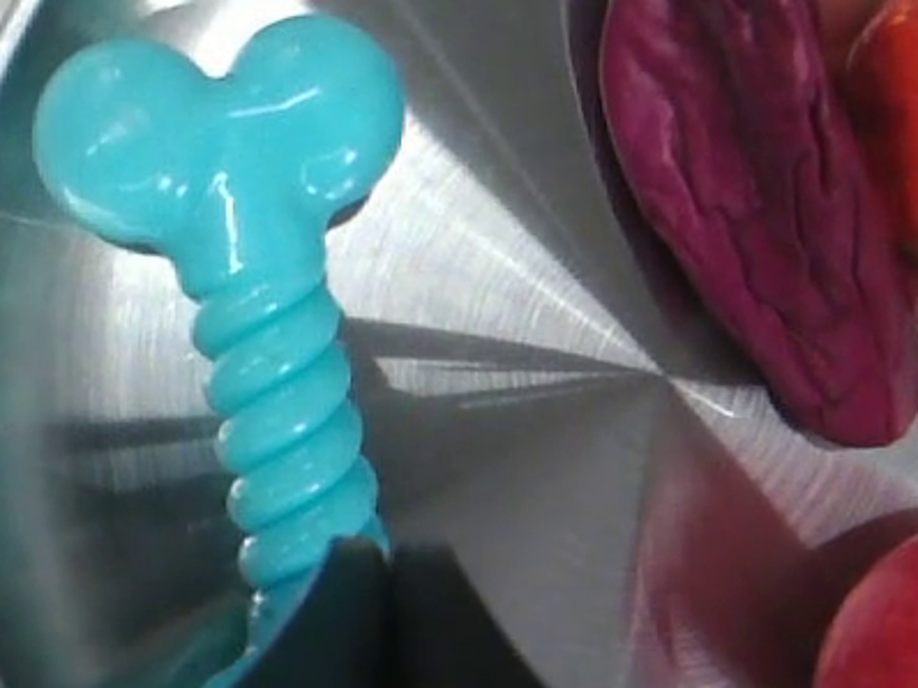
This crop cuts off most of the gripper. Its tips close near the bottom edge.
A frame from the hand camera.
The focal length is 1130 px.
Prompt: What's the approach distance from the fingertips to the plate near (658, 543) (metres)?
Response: 0.090 metres.

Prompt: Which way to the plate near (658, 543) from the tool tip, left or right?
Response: Right.

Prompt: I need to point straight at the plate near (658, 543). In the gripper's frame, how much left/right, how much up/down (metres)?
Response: Right: 0.056 metres, down: 0.041 metres.

